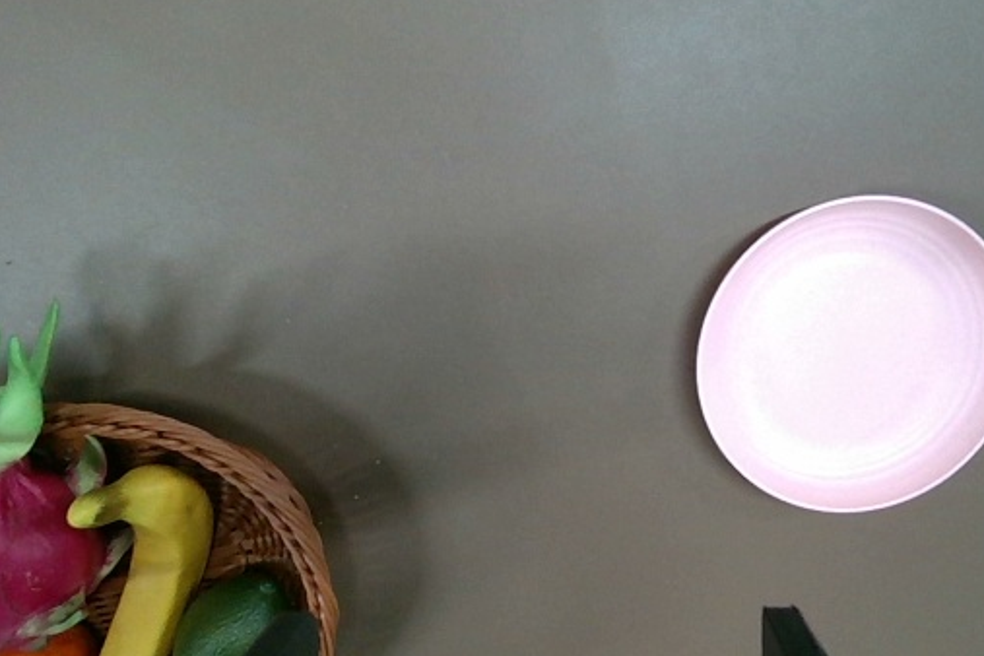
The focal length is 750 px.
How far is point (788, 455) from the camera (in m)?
0.48
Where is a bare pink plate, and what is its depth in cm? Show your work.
Pixel: (860, 344)
Edges: (858, 196), (858, 511)
Apparent size = 511 - 196 = 315 px
Physical size ~ 19.7 cm
Distance from the camera = focal length * physical size / apparent size = 750 * 19.7 / 315 = 46.9 cm
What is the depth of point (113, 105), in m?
0.42
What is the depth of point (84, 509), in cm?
36.2
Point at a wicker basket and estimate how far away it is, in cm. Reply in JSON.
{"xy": [247, 480], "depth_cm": 40.9}
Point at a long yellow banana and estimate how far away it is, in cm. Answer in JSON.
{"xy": [165, 505], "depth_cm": 40.6}
